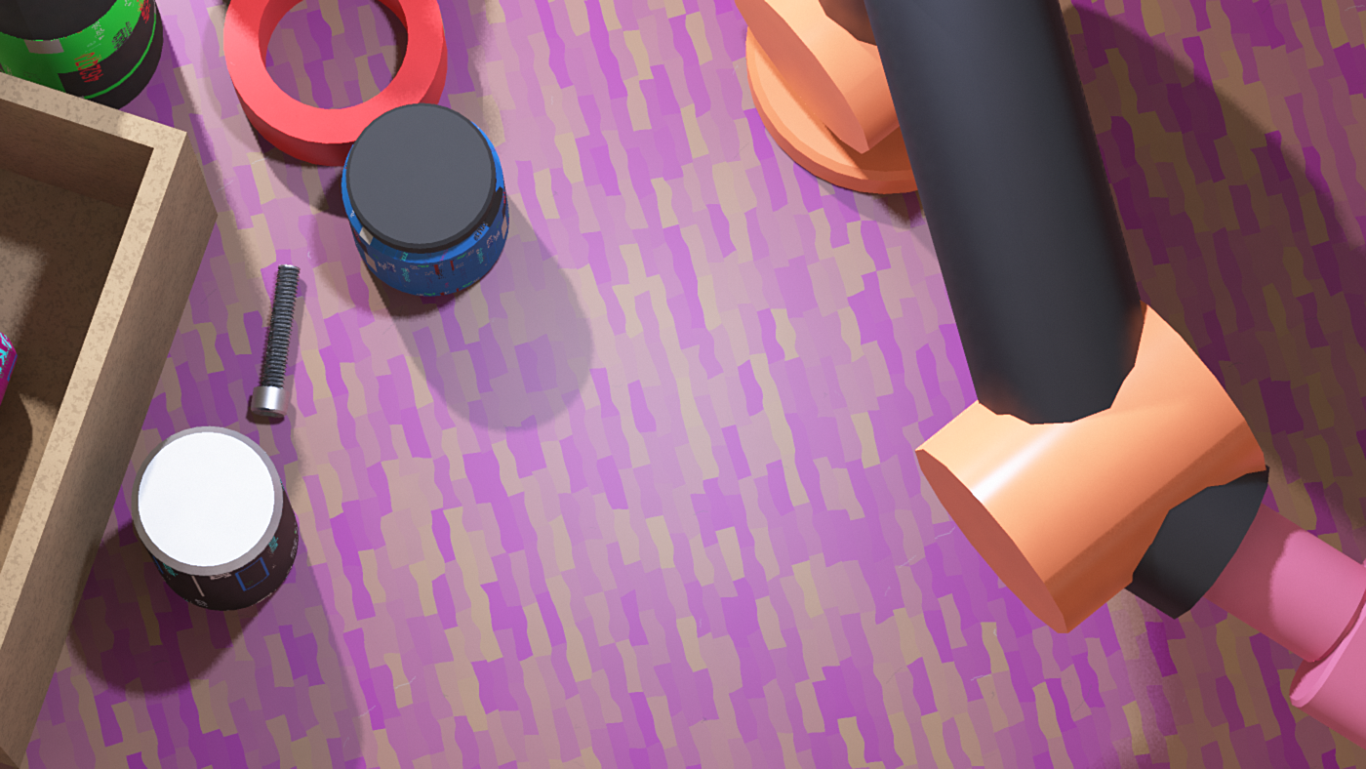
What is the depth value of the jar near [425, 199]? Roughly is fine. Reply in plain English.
From where the picture was taken, the jar near [425, 199] is about 2.9 metres away.

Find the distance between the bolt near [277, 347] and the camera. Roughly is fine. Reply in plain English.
Measured from the camera, the bolt near [277, 347] is 3.0 metres away.

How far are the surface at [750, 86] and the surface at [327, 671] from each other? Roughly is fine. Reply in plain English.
In the real scene, the surface at [750, 86] and the surface at [327, 671] are separated by 0.4 metres, point to point.

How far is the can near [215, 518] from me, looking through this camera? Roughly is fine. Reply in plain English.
The distance from the camera to the can near [215, 518] is 2.8 metres.

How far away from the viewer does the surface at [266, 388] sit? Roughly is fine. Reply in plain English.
The surface at [266, 388] sits 2.9 metres from the camera.

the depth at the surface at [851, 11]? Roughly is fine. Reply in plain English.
The camera sees the surface at [851, 11] at a depth of 2.8 metres.

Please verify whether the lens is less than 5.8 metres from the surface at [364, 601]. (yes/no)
Yes

